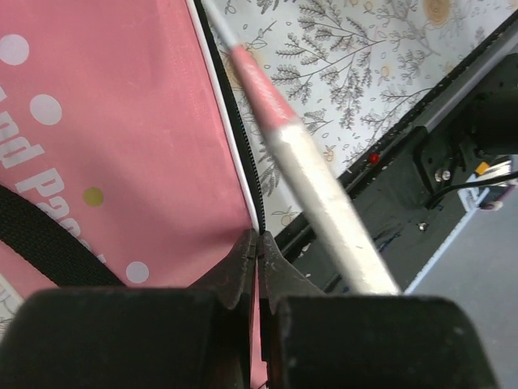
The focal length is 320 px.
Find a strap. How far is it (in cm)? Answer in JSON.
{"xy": [29, 231], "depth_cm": 14.5}
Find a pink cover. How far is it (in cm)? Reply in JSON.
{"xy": [114, 143], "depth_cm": 13.9}
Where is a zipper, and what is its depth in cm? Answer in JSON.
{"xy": [235, 117], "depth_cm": 13.8}
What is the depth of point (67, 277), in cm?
15.2
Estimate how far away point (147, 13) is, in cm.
12.8
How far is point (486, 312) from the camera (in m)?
0.392
